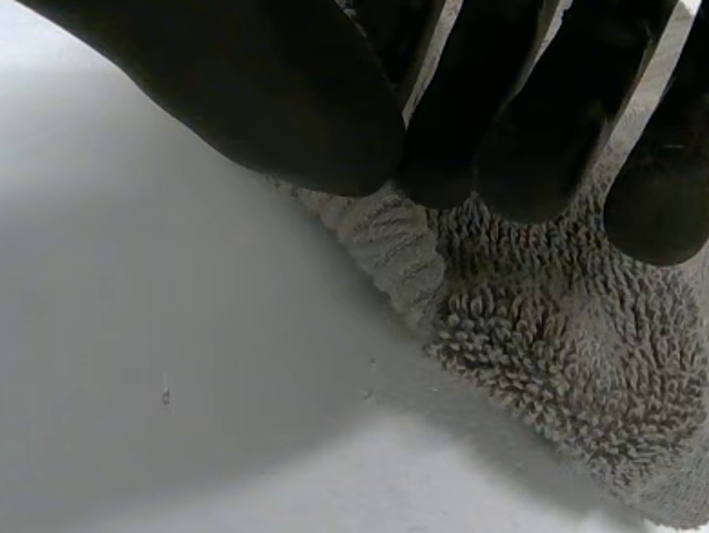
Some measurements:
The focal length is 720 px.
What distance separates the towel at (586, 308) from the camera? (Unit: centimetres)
14.3 centimetres.

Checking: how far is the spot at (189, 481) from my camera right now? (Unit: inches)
4.2 inches.

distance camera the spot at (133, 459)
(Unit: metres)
0.105 metres.

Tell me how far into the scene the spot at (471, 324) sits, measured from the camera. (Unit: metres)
0.141 metres.

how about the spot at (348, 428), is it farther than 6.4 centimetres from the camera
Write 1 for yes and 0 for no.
1

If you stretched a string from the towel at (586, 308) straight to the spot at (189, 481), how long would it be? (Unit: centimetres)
8.3 centimetres.

